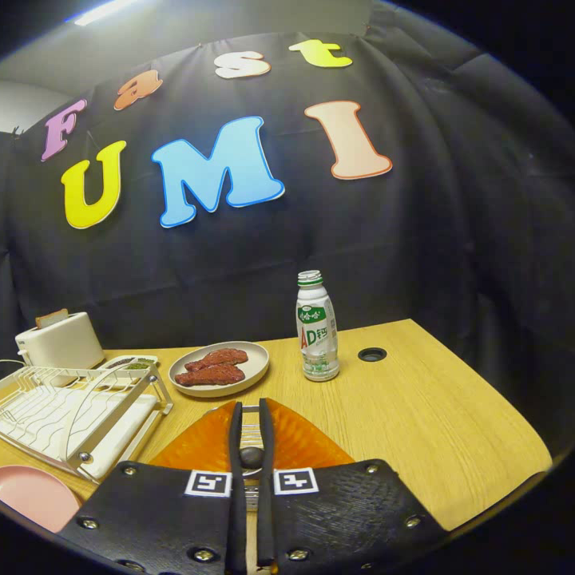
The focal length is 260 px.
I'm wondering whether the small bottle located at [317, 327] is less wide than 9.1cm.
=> Yes.
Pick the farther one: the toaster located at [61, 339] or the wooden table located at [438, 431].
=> The toaster.
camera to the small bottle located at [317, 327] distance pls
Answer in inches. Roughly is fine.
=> 15in.
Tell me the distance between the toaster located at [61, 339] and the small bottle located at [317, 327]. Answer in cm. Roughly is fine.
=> 59cm.
